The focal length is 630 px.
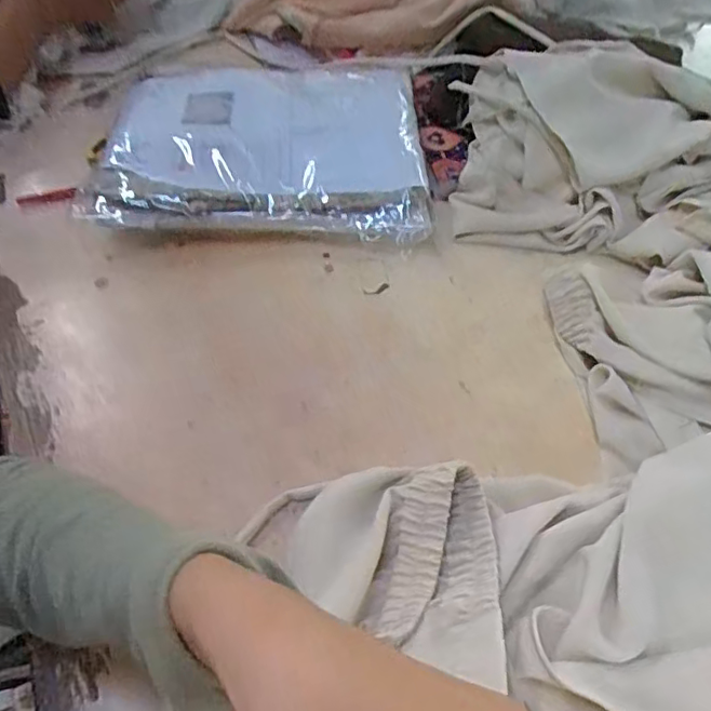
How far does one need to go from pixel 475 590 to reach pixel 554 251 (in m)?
0.34

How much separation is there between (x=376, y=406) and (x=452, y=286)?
131mm

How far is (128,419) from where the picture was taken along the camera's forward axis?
0.45 meters

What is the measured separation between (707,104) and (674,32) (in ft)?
0.93

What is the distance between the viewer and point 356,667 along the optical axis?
18.4 cm

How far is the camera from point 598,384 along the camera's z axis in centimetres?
43.7

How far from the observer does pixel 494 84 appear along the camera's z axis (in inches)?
23.35

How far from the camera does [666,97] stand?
568mm

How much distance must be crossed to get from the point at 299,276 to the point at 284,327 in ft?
0.20

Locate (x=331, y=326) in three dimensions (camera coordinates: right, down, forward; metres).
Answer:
(-0.020, -0.023, 0.519)

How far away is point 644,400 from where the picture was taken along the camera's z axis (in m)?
0.43

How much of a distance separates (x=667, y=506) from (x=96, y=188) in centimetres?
50.8

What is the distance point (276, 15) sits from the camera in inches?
29.94

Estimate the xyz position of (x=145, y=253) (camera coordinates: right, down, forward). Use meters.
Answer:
(-0.184, -0.090, 0.555)

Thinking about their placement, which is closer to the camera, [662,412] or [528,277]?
[662,412]

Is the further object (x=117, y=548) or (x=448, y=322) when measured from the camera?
(x=448, y=322)

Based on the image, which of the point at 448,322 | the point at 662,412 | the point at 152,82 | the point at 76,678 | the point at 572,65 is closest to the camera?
the point at 76,678

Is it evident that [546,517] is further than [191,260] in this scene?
No

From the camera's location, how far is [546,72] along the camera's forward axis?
569 mm

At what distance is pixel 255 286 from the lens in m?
0.56

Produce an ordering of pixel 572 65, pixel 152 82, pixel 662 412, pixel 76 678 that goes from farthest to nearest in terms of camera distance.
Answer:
pixel 152 82 → pixel 572 65 → pixel 662 412 → pixel 76 678

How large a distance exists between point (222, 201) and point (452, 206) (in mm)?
208

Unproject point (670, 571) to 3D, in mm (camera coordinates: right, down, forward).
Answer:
(176, 121, 354)
